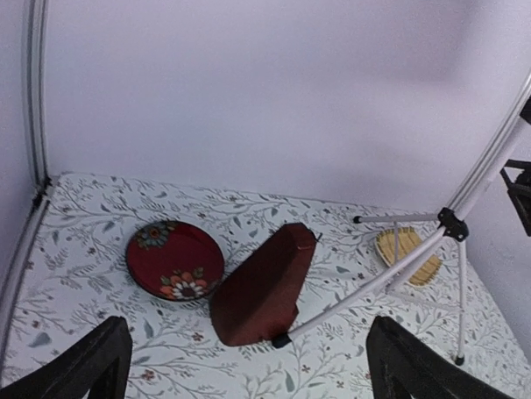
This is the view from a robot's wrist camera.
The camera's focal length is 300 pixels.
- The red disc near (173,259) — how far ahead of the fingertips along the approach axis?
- approximately 0.305 meters
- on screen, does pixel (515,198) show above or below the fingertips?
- above
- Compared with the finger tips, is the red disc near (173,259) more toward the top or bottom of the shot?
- top
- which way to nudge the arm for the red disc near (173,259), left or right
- left
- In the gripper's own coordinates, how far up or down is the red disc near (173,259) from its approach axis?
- down 0.221 meters
